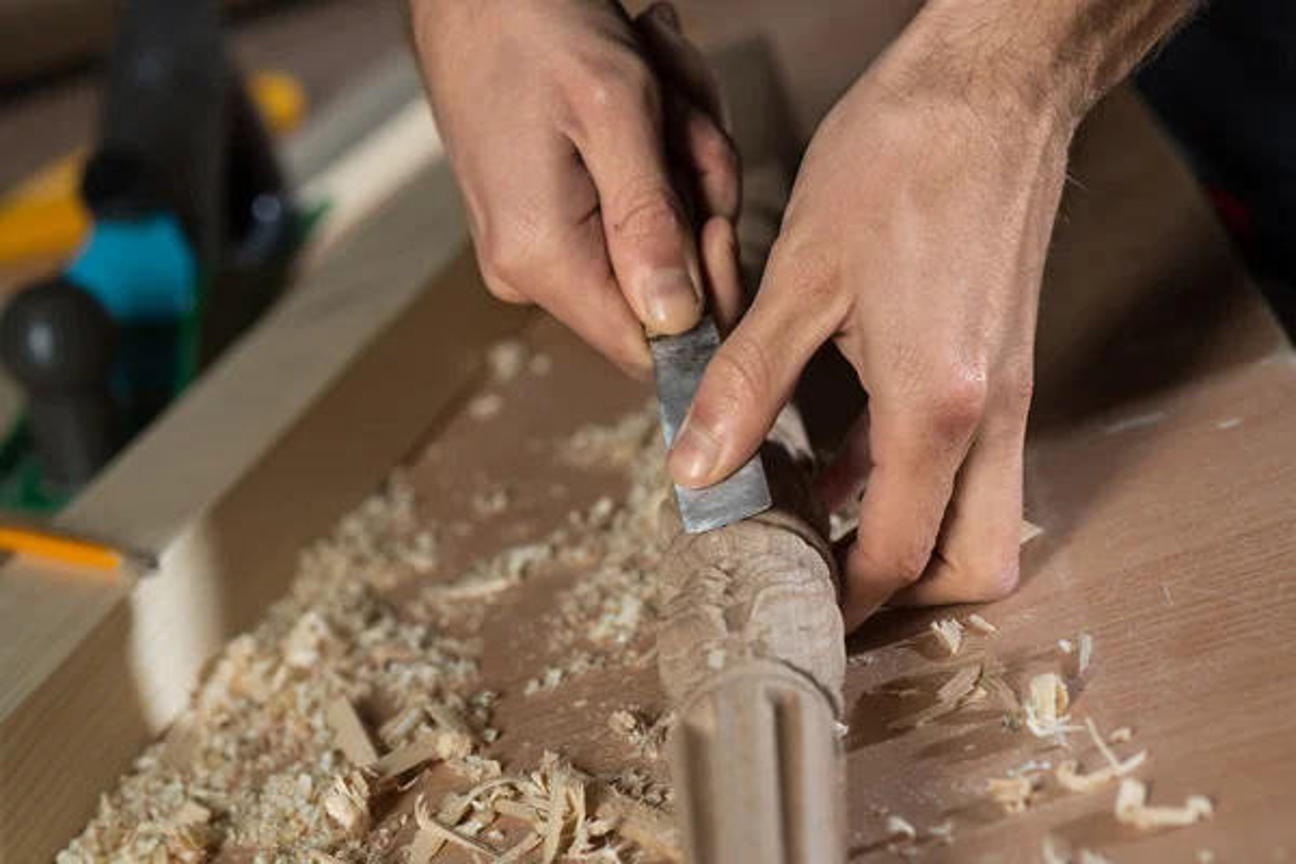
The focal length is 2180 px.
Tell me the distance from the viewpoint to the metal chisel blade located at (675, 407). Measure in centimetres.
~63.2 cm
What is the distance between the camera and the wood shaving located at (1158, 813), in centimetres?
~55.4 cm
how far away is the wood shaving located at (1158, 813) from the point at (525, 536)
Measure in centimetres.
~27.2 cm
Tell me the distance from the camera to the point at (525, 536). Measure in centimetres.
~75.5 cm
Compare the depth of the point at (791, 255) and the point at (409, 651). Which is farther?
the point at (409, 651)
